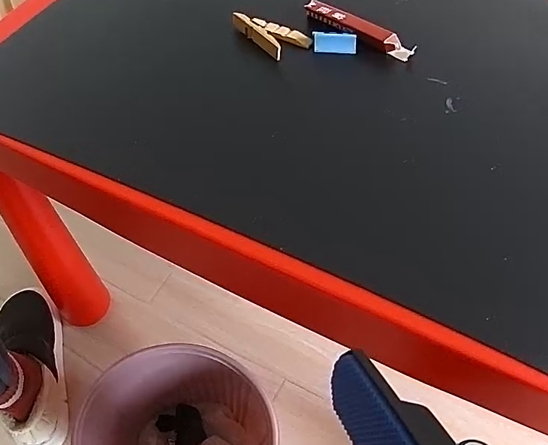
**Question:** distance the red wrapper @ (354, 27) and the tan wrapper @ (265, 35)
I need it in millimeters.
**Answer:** Close to 69 mm.

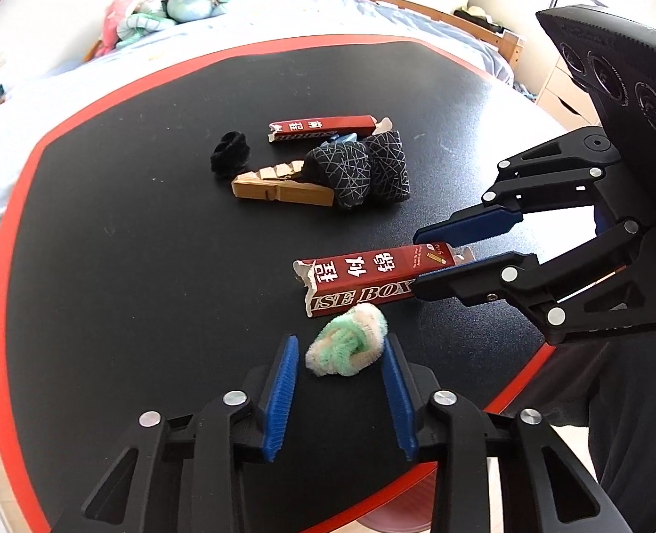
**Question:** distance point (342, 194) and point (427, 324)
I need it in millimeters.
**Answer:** Close to 79 mm.

